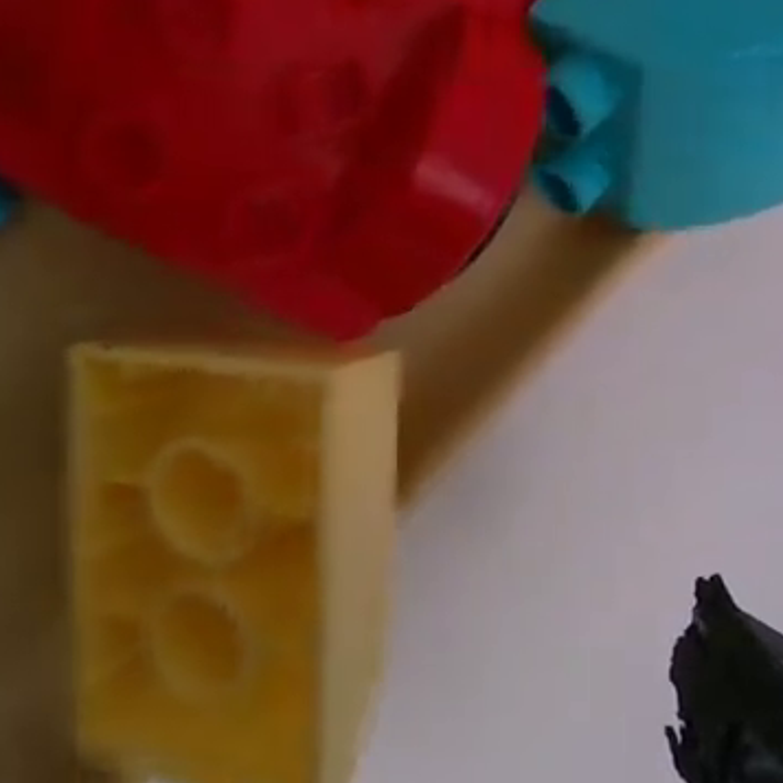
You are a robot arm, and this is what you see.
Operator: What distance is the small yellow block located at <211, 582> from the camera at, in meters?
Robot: around 0.089 m
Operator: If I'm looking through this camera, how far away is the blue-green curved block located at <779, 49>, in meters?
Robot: around 0.089 m
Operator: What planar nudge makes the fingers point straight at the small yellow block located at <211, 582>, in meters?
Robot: left 0.009 m, up 0.011 m
